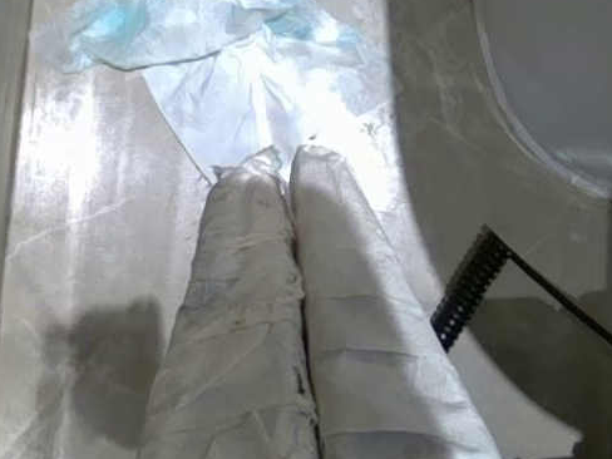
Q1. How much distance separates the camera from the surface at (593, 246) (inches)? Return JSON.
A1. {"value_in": 27.4}

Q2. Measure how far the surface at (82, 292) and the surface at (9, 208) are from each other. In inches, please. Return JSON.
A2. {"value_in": 3.3}

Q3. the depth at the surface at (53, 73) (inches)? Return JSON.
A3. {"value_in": 24.4}

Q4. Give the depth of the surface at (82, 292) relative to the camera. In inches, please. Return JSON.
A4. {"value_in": 23.9}

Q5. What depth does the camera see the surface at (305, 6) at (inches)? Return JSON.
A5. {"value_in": 26.0}

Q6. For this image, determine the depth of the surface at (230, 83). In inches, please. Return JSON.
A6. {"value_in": 25.0}

